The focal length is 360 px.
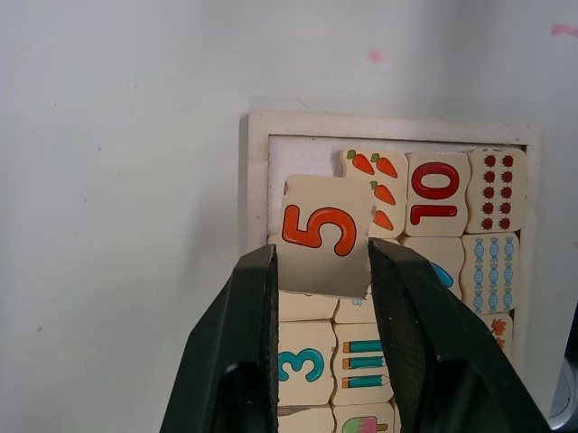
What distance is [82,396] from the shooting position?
0.465ft

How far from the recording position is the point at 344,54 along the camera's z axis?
14.2 centimetres

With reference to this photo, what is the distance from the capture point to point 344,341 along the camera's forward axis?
0.484 feet

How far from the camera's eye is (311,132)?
0.142 m

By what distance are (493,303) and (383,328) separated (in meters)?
0.093

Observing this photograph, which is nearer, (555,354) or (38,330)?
(38,330)

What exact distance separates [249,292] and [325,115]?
3.61 inches

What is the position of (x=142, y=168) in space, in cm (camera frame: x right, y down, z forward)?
(-5.6, -1.8, 13.7)

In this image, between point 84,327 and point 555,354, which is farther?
point 555,354

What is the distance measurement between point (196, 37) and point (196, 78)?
0.016 m

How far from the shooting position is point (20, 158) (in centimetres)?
13.1

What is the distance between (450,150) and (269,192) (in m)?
0.079

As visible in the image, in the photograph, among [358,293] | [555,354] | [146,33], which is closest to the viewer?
[358,293]

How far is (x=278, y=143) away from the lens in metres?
0.142

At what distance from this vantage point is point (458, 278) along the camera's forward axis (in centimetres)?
15.2

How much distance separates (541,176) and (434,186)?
0.054m

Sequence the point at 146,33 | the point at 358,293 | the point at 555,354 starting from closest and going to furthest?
the point at 358,293 < the point at 146,33 < the point at 555,354

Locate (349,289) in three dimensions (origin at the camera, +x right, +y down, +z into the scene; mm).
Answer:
(16, 20, 96)

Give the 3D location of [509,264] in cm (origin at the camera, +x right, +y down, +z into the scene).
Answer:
(9.7, 2.2, 15.5)

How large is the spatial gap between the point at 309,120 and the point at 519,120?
0.094 m

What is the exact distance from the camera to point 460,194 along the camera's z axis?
149mm

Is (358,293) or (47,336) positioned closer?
(358,293)

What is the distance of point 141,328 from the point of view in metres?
0.142
